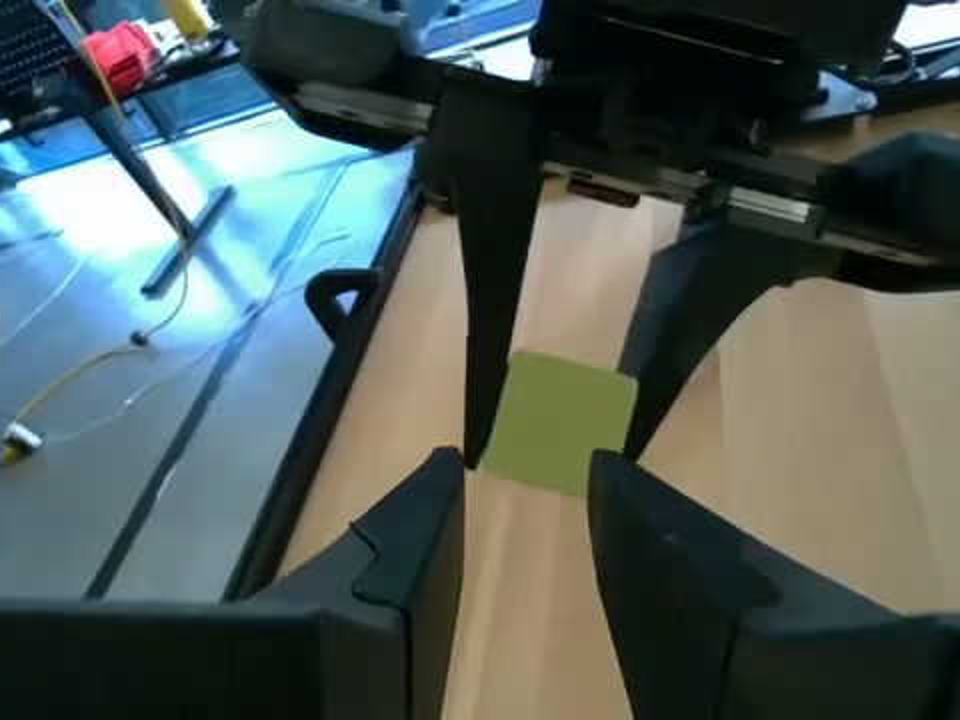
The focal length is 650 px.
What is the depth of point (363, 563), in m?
0.07
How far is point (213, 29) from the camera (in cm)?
194.0
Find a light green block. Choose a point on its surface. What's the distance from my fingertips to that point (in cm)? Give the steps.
Where the fingertips would meet: pixel (529, 480), depth: about 11.0 cm
Light green block: pixel (565, 417), depth: about 15.6 cm
Ahead = object depth - fingertip depth = 15.6 - 11.0 = 4.6 cm
Right of the fingertips: about 1.3 cm
Down from the fingertips: about -0.7 cm
Straight-line distance = sqrt(ahead^2 + right^2 + down^2) = sqrt(4.6^2 + 1.3^2 + (-0.7)^2) = 4.8 cm
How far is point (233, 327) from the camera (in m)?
2.26
